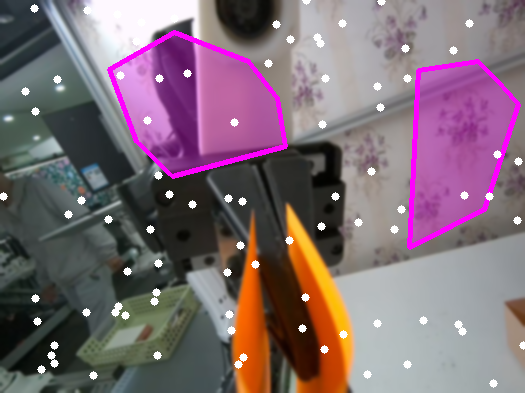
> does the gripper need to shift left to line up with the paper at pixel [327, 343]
no
